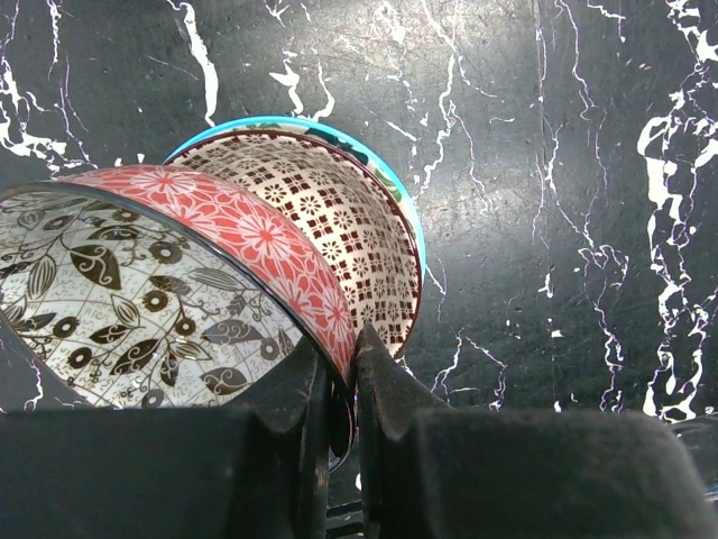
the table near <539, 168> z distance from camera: 23.7 cm
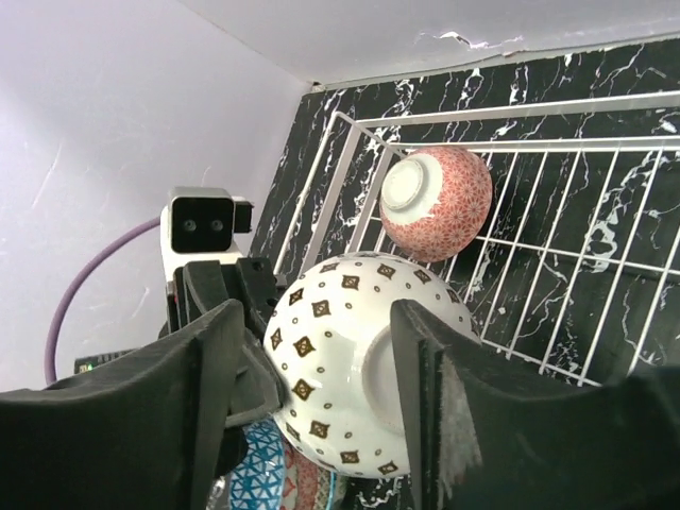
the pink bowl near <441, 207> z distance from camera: 35.8 cm
